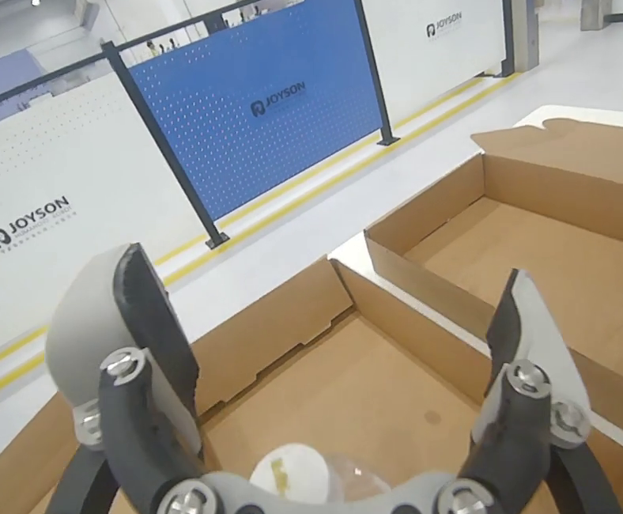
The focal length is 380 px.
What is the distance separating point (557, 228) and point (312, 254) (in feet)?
4.973

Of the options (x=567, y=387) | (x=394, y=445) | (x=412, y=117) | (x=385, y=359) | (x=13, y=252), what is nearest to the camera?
(x=567, y=387)

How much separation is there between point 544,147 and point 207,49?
1.978 metres

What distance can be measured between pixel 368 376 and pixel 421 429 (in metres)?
0.069

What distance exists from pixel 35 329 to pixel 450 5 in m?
3.375

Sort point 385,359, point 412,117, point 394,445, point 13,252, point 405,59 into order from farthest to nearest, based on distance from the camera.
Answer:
point 412,117, point 405,59, point 13,252, point 385,359, point 394,445

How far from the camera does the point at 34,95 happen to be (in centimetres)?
181.3

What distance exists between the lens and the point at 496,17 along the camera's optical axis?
112.30 inches

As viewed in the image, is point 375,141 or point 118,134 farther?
point 375,141

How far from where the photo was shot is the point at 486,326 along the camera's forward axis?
322mm

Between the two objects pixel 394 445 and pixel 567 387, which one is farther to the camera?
pixel 394 445

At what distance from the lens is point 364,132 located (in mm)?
2694

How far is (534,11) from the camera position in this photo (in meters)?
2.859

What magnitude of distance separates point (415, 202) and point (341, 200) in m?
1.816

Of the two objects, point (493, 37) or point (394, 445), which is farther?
point (493, 37)

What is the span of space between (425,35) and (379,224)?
9.067 ft

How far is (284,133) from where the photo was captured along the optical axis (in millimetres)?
2400

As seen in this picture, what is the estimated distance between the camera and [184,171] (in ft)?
7.176

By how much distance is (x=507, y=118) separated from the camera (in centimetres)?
241.3

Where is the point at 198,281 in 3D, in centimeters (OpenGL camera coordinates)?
(-60.6, -13.4, -205.2)

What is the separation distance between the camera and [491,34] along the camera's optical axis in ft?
9.499

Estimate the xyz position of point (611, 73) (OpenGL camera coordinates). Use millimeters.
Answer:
(2099, 1295, -2461)

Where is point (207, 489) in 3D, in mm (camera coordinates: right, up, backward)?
(-17, -39, -62)
